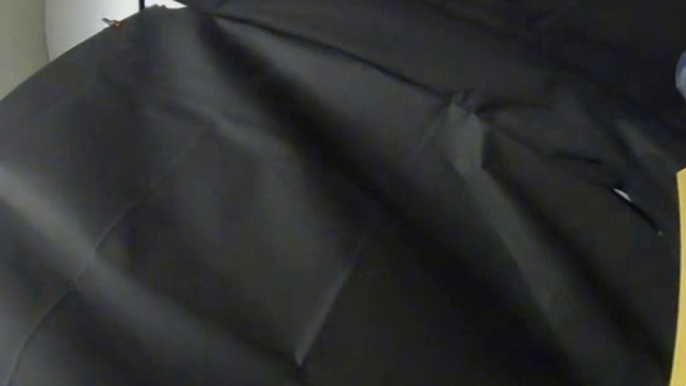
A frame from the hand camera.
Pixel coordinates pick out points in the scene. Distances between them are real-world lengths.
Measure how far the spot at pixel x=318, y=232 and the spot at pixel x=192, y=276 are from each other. 22.4 centimetres.
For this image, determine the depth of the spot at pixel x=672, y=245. 67.6 centimetres.
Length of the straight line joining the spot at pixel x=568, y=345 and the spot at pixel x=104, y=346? 84.7 centimetres.
